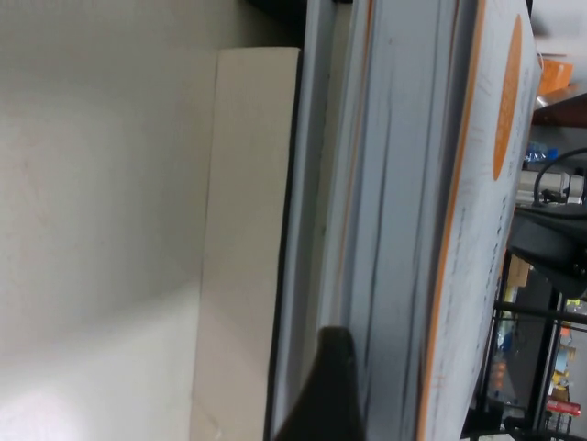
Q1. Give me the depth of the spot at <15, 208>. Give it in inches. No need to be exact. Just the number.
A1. 6

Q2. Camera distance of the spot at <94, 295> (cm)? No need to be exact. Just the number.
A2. 18

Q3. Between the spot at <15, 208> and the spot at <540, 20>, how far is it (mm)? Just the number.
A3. 1534

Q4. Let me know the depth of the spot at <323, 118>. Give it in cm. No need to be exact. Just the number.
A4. 21

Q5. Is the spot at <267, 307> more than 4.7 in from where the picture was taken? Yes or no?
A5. yes

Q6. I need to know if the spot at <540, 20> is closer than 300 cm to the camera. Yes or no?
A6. yes

